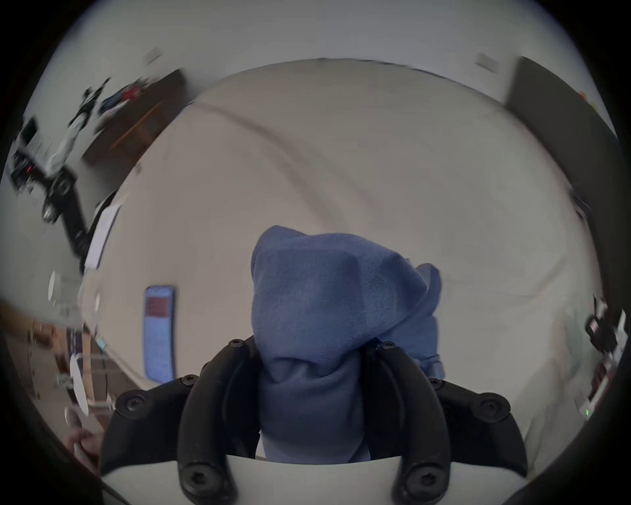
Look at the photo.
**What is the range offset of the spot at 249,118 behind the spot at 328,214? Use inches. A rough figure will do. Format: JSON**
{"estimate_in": 6}

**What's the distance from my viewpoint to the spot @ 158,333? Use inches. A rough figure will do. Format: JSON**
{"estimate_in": 9}

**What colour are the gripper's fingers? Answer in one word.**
Black

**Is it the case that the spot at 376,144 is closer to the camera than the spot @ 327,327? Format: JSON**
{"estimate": false}

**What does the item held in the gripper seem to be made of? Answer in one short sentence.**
It seems to be made of soft fabric.

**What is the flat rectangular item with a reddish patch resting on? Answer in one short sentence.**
It is resting on the large pale table.

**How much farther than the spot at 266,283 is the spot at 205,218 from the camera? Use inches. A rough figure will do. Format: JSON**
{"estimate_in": 8}

